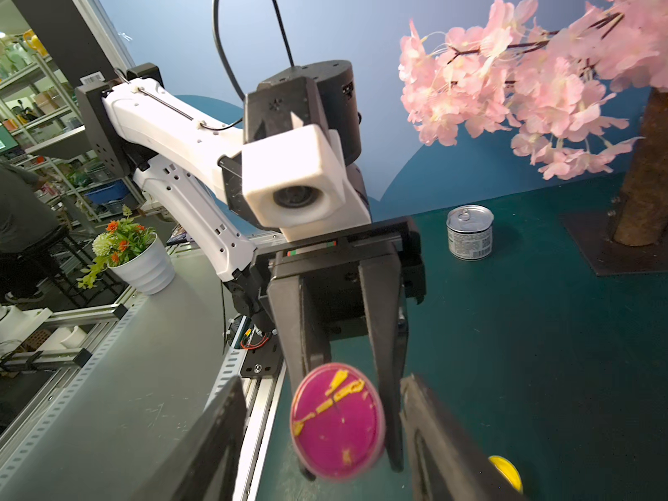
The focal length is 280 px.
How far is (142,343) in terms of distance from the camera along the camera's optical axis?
2.050ft

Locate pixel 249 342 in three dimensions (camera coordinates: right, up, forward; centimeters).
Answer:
(-15.9, -15.8, 52.4)

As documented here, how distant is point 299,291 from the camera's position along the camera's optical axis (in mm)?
154

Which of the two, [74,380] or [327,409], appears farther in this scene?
[74,380]

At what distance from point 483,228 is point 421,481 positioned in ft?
1.55

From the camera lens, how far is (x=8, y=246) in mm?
1633

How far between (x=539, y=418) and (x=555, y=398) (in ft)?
0.10

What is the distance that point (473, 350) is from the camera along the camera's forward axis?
0.41 meters

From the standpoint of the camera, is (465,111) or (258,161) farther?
(465,111)

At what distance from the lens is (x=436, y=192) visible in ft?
2.17

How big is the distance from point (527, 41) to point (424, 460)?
341 millimetres

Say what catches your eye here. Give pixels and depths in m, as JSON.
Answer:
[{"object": "lid", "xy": [336, 421], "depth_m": 0.098}]

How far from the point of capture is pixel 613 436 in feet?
1.02

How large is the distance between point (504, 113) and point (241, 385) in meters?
0.34

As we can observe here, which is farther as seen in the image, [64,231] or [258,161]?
[64,231]

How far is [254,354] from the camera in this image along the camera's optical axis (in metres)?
0.50

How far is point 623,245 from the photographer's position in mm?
458

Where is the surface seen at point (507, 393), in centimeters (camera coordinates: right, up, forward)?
(20.8, -16.0, 36.2)
